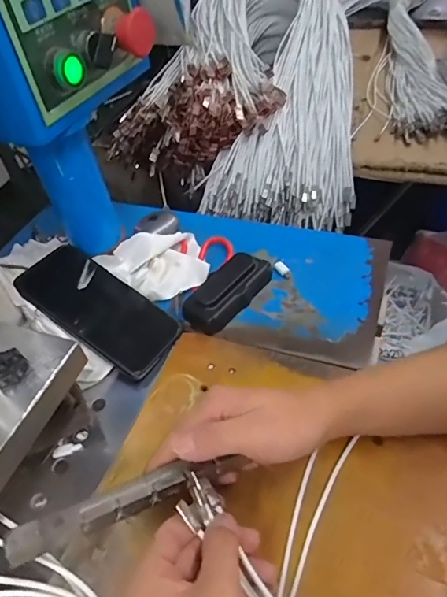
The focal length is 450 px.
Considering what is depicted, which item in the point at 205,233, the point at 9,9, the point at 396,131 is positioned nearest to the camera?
the point at 9,9

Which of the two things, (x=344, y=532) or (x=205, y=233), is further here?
(x=205, y=233)

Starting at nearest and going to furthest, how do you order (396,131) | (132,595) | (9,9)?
(132,595)
(9,9)
(396,131)

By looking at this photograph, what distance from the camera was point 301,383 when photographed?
402 millimetres

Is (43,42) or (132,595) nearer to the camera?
(132,595)

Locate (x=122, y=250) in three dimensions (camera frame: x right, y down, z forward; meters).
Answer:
(-0.115, -0.054, 0.506)

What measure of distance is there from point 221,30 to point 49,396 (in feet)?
2.280

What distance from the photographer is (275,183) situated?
637 millimetres

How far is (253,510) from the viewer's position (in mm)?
334

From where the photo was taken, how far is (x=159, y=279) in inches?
19.34

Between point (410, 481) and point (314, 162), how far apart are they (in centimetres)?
46.6

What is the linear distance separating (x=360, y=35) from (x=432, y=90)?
0.381 m

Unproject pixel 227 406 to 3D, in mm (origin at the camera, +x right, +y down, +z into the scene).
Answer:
(2, 76, 313)

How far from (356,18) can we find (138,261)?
0.916 metres

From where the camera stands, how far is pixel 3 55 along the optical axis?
323mm

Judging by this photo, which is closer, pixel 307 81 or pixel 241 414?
pixel 241 414

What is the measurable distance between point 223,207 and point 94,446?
41.1cm

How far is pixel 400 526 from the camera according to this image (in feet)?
1.049

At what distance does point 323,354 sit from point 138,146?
506mm

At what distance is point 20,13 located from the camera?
319 mm

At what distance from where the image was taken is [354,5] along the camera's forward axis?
3.428ft

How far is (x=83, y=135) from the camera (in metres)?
0.435

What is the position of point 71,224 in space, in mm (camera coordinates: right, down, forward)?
(-164, -80, 478)
